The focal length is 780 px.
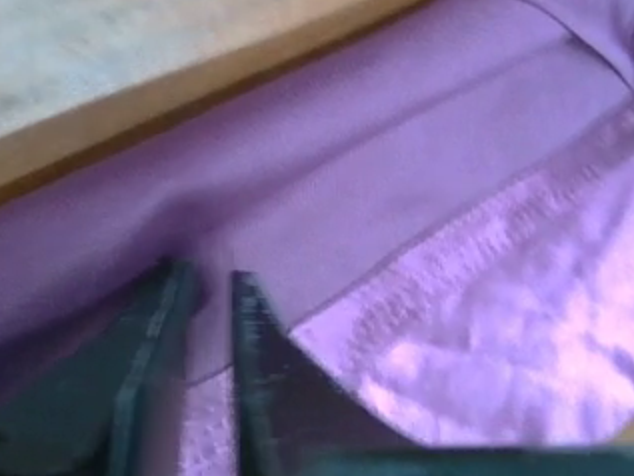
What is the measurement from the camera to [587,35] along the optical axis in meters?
0.205

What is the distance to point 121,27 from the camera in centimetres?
13.1

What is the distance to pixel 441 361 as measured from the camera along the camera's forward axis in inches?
8.31

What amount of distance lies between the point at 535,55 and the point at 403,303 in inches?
2.82

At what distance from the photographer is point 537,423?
0.250 metres

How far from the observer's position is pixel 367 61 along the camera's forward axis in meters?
0.163

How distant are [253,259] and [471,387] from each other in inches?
3.55

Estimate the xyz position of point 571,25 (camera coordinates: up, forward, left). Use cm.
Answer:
(5.4, 19.9, -6.4)

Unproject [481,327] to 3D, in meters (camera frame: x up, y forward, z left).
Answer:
(-0.023, 0.218, -0.044)

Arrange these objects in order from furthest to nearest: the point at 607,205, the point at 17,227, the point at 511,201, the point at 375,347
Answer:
the point at 607,205
the point at 511,201
the point at 375,347
the point at 17,227

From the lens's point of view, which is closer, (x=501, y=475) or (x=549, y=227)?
(x=501, y=475)

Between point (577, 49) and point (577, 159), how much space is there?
33 mm

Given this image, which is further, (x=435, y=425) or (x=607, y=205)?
(x=607, y=205)

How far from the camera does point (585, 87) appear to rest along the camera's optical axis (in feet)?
0.718

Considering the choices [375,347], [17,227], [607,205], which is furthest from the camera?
[607,205]

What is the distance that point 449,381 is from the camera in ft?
0.708

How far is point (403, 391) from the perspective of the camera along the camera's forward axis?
20.4 centimetres

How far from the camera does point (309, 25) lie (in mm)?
158

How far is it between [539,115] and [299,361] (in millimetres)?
133

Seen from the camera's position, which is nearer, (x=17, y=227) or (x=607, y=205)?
(x=17, y=227)

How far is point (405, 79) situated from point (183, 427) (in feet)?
0.283

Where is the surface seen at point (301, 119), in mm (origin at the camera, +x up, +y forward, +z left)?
(24, 154, 3)

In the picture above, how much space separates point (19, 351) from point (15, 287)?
13 mm
